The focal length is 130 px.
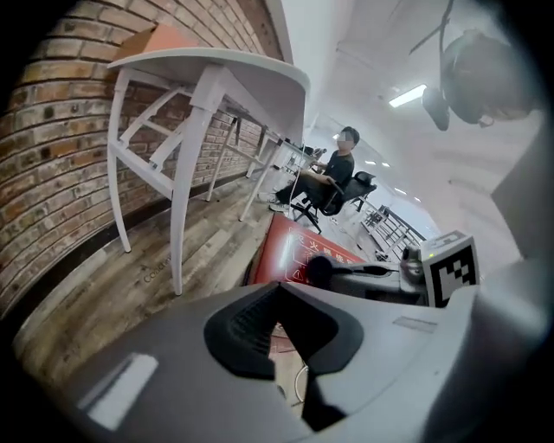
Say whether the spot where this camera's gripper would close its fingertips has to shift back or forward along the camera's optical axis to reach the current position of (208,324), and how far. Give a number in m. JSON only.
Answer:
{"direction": "back", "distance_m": 0.061}

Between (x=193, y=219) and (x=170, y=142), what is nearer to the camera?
(x=170, y=142)

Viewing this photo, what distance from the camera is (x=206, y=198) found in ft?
3.44

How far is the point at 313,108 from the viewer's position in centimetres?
277.2

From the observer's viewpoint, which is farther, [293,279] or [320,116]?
[320,116]

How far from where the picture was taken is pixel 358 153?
3.51 meters

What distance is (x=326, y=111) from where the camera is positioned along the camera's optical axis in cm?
293.5

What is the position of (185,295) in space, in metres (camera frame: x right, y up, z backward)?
(-0.406, -0.343, -0.474)

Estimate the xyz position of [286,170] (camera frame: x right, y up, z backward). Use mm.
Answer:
(385, 1695, -4271)

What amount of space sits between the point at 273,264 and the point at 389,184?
17.357 ft

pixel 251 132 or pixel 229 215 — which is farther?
pixel 251 132

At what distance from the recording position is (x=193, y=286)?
0.53m

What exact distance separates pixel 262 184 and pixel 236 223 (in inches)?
48.44

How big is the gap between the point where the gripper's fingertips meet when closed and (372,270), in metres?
0.17

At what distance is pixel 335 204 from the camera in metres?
1.45

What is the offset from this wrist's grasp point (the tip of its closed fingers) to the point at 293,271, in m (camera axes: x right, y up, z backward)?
(0.020, -0.027, -0.085)

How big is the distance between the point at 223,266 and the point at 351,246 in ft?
6.70

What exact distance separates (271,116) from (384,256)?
319.8 centimetres

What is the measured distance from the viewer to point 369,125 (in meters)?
2.75

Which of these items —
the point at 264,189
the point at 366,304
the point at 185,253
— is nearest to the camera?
the point at 366,304

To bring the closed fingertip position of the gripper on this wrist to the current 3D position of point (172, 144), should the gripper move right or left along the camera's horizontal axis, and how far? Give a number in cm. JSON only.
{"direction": "left", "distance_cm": 21.9}

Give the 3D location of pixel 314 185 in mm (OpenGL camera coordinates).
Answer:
(424, 373, -1366)

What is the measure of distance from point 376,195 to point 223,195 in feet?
15.90

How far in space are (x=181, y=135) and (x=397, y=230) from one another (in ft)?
16.31

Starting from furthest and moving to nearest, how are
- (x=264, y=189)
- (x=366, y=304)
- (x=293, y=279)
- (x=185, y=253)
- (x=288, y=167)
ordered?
(x=288, y=167), (x=264, y=189), (x=185, y=253), (x=293, y=279), (x=366, y=304)

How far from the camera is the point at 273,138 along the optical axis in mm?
1733

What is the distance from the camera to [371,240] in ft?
10.59
